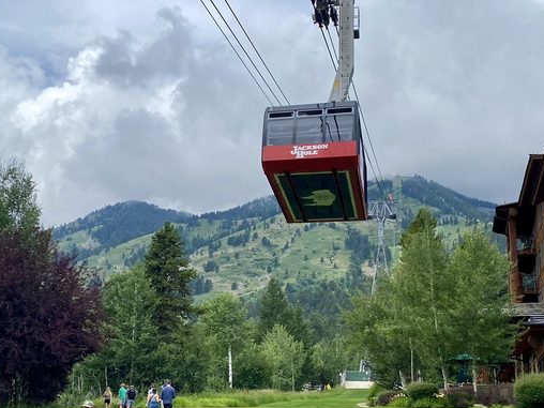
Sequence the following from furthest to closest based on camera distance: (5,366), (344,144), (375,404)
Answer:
(375,404), (5,366), (344,144)

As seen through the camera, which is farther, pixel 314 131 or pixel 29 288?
pixel 29 288

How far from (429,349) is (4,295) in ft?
69.9

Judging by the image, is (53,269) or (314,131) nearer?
(314,131)

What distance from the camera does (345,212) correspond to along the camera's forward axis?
856 inches

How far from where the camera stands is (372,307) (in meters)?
57.6

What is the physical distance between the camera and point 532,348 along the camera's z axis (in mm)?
56765

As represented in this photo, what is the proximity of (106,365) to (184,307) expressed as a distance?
319 inches

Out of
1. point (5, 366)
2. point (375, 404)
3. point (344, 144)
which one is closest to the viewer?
point (344, 144)

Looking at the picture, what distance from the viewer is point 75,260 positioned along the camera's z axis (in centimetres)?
4065

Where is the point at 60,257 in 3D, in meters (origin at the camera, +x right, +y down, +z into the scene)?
(-10.70, 2.69, 41.05)

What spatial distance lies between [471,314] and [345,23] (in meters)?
23.1

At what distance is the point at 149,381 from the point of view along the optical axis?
65.9 meters

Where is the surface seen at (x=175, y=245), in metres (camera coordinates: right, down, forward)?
(-8.27, 3.56, 70.04)

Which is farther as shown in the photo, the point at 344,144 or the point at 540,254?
the point at 540,254

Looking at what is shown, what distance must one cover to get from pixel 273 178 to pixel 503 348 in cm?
2663

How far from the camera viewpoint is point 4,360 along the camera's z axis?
37025 mm

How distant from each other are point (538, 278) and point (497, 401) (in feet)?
77.7

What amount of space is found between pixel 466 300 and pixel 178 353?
31458 mm

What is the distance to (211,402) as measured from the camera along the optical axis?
168 feet

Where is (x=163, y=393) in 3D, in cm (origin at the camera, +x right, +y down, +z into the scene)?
(-408, 713, 3049)

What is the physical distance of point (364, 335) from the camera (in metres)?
57.3

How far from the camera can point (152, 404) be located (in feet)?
98.0
